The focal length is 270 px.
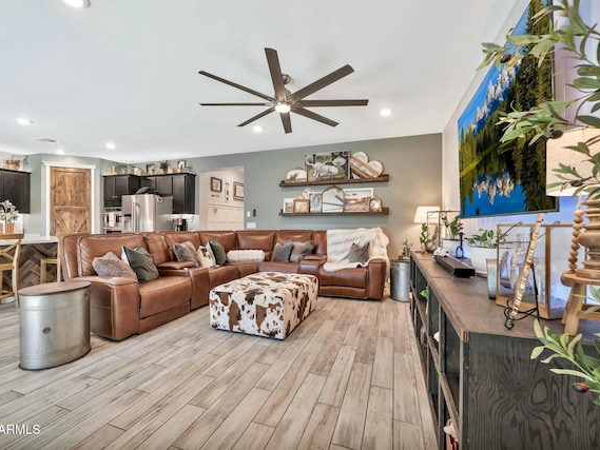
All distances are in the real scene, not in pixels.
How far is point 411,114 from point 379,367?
3.29 m

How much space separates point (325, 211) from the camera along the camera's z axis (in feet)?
16.9

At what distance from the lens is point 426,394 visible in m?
1.71

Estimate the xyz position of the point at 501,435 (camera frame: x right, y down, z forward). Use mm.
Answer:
(586, 613, 779)

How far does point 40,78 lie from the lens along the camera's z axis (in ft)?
9.41

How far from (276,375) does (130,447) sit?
0.89 metres

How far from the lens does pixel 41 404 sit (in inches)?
63.3

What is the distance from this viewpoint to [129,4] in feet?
6.20

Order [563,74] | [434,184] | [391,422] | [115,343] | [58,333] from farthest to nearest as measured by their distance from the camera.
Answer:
[434,184]
[115,343]
[58,333]
[391,422]
[563,74]

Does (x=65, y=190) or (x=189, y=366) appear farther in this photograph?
(x=65, y=190)

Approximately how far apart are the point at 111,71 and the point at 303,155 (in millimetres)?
3297

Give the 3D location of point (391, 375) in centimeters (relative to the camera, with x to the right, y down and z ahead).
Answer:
(65, 107, 191)

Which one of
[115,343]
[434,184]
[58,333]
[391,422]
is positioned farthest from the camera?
[434,184]

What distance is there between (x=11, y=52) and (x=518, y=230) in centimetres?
434

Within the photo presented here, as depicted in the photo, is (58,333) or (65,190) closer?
(58,333)

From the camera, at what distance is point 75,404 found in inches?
63.4

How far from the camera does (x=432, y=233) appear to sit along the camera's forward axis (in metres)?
4.33

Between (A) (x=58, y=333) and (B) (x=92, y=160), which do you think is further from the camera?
(B) (x=92, y=160)

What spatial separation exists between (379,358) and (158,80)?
3.46 metres

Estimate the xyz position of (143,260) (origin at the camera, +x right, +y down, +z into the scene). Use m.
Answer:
(-1.73, 0.40, 2.99)

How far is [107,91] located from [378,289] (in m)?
4.16

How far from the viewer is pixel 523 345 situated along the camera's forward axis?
74cm

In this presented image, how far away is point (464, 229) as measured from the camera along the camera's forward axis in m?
2.99
